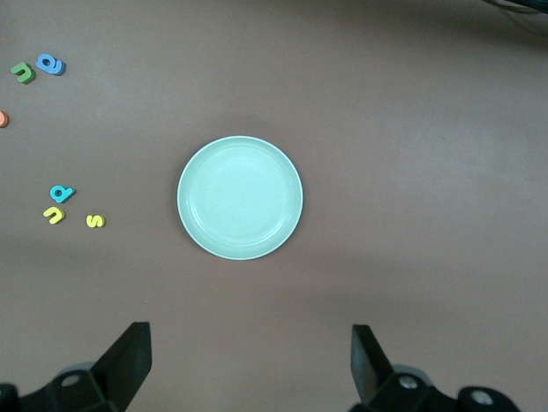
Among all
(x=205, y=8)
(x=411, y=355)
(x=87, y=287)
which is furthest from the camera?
(x=411, y=355)

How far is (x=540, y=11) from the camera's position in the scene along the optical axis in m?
0.549

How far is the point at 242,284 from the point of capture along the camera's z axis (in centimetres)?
58.7

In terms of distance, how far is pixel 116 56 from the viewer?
1.712ft

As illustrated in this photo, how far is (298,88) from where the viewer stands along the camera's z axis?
55.3 centimetres

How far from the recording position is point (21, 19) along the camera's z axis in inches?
19.85

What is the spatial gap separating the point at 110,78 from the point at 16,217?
10.51 inches

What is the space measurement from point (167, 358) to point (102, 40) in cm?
52.8

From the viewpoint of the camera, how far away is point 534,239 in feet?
2.045

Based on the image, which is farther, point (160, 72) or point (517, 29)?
point (517, 29)

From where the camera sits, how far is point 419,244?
60.4 cm

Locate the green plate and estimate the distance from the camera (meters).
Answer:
(240, 197), 0.565 meters

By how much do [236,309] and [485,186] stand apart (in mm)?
491

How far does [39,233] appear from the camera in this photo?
1.798 ft

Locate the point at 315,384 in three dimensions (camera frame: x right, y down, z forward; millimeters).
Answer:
(76, 326, 621)

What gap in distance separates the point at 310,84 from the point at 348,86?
0.207 ft

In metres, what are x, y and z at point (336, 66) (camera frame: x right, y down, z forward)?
(0.102, -0.226, 0.553)

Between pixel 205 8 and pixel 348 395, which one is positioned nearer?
pixel 205 8
